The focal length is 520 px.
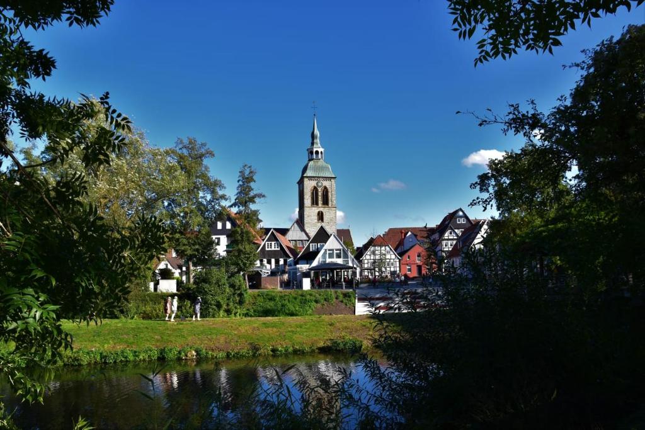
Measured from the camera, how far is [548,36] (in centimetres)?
516

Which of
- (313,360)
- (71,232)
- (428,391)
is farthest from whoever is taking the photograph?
(313,360)

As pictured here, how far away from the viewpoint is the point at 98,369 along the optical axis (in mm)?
21672

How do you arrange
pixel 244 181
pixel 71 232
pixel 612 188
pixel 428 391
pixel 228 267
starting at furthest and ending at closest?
pixel 244 181
pixel 228 267
pixel 612 188
pixel 428 391
pixel 71 232

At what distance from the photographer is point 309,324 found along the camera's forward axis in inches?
1155

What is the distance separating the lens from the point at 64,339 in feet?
14.6

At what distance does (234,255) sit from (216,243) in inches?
74.2

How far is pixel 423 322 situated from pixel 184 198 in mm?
32545

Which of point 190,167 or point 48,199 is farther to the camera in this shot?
point 190,167

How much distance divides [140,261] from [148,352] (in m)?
20.7

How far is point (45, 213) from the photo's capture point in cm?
478

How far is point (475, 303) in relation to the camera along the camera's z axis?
288 inches

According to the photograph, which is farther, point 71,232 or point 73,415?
point 73,415

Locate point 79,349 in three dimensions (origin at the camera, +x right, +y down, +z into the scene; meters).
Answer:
(-11.05, 6.12, 23.42)

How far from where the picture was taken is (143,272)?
5.24m

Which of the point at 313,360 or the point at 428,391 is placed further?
the point at 313,360

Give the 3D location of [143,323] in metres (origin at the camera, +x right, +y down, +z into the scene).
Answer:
(-10.03, 6.06, 28.88)

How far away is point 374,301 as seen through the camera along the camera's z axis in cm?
1088

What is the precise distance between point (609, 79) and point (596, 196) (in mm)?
2232

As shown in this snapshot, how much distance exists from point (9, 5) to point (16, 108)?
98cm

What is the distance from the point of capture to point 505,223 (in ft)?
68.6

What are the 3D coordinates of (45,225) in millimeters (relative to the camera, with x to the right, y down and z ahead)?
(-2302, 89, 4289)

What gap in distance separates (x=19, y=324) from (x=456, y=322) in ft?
18.4
